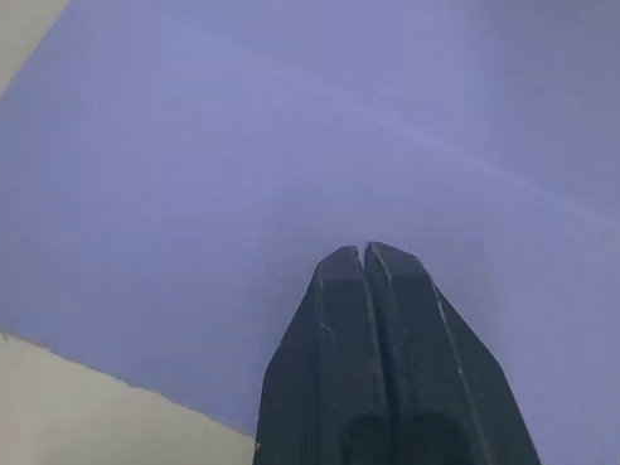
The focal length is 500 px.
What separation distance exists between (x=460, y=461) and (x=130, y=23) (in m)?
0.108

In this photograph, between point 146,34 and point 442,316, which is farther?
point 146,34

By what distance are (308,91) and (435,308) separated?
6.0 centimetres

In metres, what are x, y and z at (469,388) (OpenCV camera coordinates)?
(0.020, 0.019, 0.061)

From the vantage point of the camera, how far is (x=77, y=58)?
0.108 metres

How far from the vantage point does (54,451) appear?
0.092 meters

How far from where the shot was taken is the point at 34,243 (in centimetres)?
9.6

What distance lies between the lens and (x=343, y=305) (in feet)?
0.232

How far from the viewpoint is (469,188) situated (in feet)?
0.348

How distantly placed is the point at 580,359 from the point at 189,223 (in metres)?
0.083

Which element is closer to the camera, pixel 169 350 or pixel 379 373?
pixel 379 373

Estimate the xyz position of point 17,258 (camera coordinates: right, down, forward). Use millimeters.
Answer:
(-56, 5, 96)

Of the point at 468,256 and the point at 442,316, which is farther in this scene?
the point at 468,256

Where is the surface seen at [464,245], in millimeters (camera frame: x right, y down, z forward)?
(32, 3, 103)

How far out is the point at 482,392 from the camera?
0.061 meters

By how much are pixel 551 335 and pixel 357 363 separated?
5.6 cm

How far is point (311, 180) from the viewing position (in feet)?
0.344

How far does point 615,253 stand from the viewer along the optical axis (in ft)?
0.341

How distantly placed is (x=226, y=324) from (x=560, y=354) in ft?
0.217

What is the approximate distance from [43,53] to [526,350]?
0.395ft

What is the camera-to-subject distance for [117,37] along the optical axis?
0.358 feet
